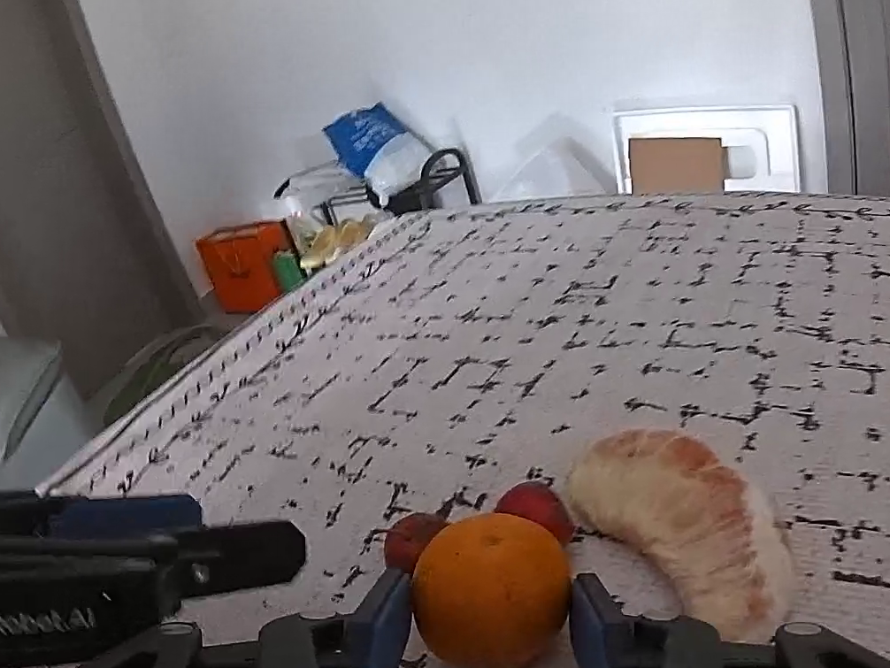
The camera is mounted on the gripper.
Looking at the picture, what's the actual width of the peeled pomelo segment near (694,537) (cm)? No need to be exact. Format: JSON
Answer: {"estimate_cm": 4}
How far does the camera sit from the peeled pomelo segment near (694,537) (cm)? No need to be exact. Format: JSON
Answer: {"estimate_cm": 17}
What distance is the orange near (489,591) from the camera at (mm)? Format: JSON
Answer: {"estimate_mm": 126}
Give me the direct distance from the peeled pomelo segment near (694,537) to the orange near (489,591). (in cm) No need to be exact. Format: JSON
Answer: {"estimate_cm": 7}
